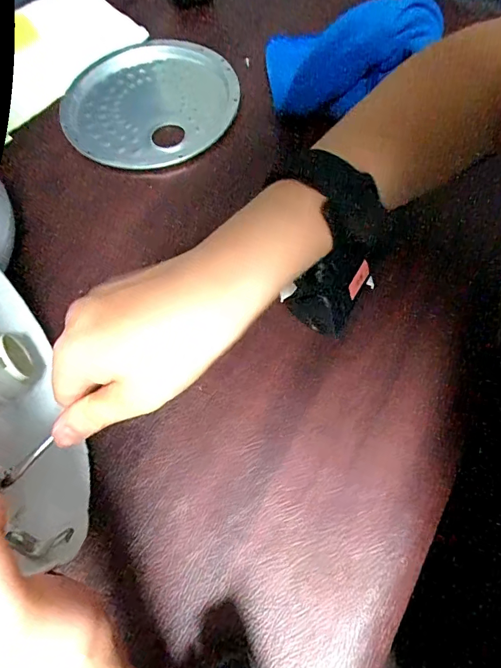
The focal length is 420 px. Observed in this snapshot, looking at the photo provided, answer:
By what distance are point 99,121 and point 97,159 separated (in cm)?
5.5

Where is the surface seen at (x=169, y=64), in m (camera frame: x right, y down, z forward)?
(-0.091, -0.301, 0.475)

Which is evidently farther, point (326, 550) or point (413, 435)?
point (413, 435)

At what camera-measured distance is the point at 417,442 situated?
297mm

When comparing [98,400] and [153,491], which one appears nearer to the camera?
[98,400]

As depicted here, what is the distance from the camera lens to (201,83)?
458 mm

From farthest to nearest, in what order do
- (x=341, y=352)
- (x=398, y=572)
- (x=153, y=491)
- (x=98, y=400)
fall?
(x=341, y=352), (x=153, y=491), (x=398, y=572), (x=98, y=400)

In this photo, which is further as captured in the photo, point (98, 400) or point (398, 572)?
point (398, 572)

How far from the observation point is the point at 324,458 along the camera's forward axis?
11.61 inches

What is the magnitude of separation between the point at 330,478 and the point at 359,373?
7.9 cm

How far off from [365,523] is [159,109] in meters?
0.433

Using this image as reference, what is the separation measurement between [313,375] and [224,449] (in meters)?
0.084

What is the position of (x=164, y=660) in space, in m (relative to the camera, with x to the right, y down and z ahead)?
(-0.050, 0.189, 0.246)

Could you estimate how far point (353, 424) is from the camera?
303 millimetres

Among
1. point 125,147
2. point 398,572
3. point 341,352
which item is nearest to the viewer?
point 398,572

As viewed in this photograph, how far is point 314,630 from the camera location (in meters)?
0.255

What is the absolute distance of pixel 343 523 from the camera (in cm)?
27.7

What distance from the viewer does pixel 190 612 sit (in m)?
0.260

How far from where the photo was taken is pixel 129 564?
272mm

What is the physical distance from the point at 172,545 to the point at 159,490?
0.036m

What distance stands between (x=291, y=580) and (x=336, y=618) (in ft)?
0.108

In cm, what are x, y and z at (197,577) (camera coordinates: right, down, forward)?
(-3.4, 15.4, 26.9)

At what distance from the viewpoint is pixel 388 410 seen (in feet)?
1.008
